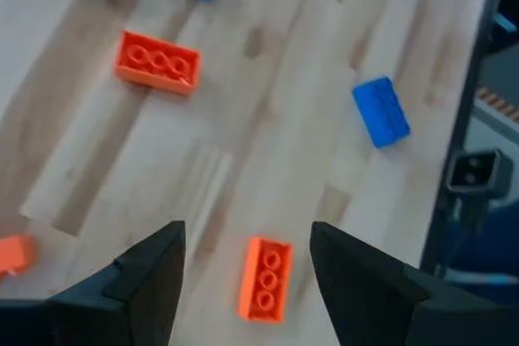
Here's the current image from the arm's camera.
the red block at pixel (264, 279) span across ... 4 cm
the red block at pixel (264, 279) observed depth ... 27 cm
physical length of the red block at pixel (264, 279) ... 7 cm
